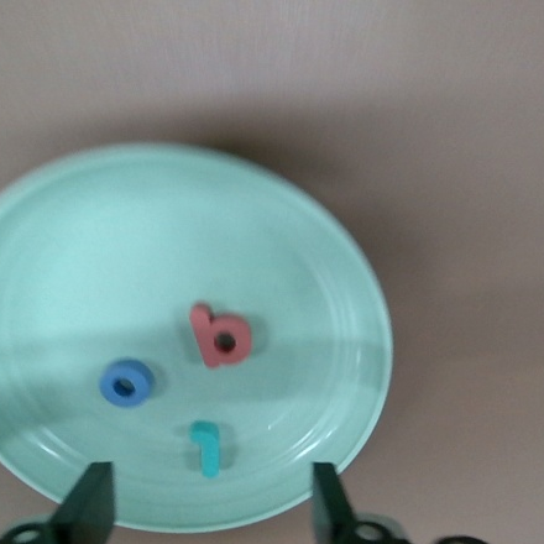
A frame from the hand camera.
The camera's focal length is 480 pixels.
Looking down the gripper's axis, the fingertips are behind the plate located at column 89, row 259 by 0.051 metres.
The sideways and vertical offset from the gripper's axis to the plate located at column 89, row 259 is 0.056 metres left and 0.077 metres up.
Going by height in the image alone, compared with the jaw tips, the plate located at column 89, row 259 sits higher.
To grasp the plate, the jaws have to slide left.
